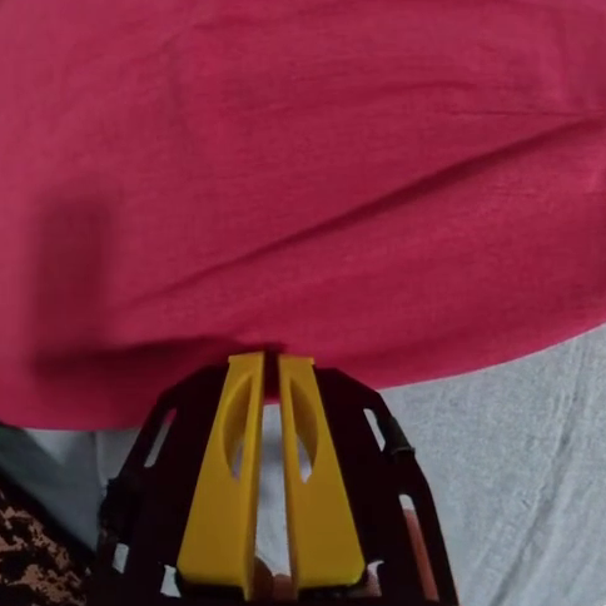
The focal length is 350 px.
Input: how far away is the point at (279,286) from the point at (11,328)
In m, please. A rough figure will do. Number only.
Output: 0.27
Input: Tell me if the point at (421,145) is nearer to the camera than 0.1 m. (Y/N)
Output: N
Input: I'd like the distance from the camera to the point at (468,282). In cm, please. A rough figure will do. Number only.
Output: 23
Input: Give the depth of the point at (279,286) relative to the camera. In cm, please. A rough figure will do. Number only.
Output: 24
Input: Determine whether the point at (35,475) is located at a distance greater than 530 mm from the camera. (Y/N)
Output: N
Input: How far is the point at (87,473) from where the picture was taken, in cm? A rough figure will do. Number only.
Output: 29
